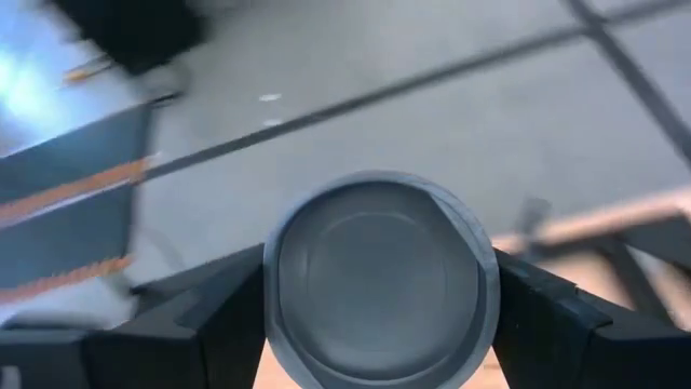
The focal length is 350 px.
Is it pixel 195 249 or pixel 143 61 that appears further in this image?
pixel 143 61

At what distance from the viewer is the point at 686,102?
1148 millimetres

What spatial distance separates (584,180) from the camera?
1140 mm

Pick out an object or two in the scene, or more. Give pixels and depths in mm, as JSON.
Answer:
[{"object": "blue-grey can", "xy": [378, 283], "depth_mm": 97}]

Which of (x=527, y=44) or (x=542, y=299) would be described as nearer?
(x=542, y=299)

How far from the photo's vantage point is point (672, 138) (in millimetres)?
1125

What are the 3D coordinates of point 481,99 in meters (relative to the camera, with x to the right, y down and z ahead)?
(0.556, -0.393, 1.409)

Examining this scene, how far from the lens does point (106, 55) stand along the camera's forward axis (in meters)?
2.003

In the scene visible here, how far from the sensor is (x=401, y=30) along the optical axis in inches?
67.90

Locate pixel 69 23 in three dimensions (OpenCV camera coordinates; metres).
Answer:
(-1.417, -0.906, 1.809)

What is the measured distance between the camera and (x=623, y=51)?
4.325 ft

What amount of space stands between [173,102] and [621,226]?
7.072 feet

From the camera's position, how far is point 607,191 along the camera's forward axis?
110.3 cm

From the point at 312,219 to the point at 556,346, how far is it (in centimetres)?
6.2

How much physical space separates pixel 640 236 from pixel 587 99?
3.794 feet

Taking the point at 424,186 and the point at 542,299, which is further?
the point at 424,186

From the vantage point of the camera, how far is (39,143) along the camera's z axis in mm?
2203

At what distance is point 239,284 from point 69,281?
2046 mm
